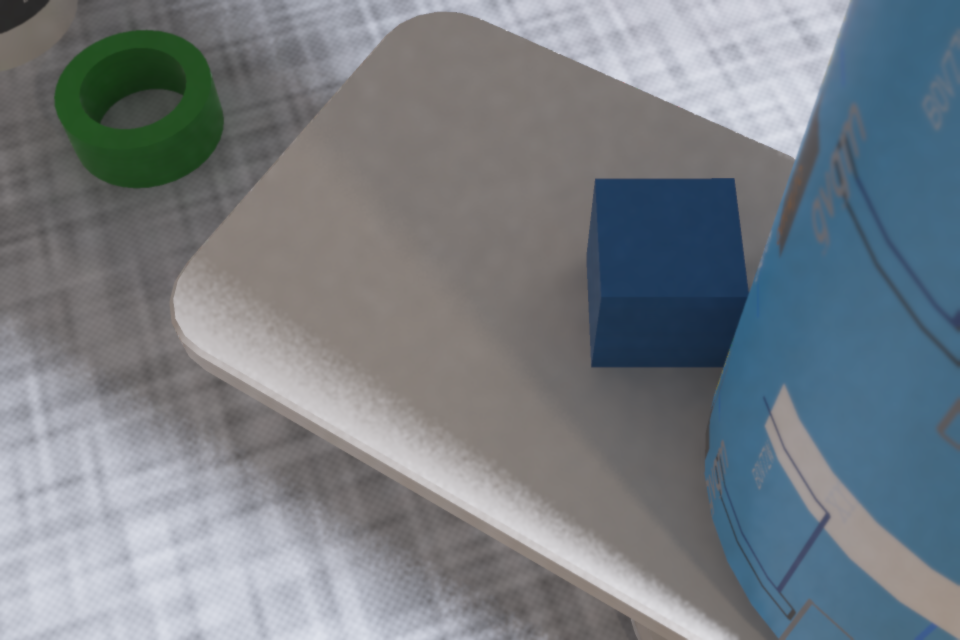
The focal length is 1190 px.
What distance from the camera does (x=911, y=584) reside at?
5.68 inches

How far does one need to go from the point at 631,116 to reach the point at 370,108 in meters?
0.055

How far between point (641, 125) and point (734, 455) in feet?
0.305

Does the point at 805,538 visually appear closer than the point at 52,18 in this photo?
Yes

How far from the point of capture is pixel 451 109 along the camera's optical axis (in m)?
0.252

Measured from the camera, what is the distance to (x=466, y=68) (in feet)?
0.846

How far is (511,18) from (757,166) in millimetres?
173

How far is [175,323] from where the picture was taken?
0.227 metres

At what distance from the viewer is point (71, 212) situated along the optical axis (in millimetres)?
357

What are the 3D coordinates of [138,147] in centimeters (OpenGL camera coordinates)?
(-9.9, 5.0, -34.5)

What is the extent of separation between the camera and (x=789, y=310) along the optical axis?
0.475ft

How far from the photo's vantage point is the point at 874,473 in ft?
0.445

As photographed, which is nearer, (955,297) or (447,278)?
(955,297)

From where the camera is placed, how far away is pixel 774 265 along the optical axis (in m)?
0.153

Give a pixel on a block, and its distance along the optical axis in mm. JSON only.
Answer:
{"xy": [664, 272], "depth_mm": 201}

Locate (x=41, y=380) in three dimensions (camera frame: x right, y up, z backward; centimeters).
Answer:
(-12.2, -1.7, -32.9)

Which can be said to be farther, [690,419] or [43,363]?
[43,363]

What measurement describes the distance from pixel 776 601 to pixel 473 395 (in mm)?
66
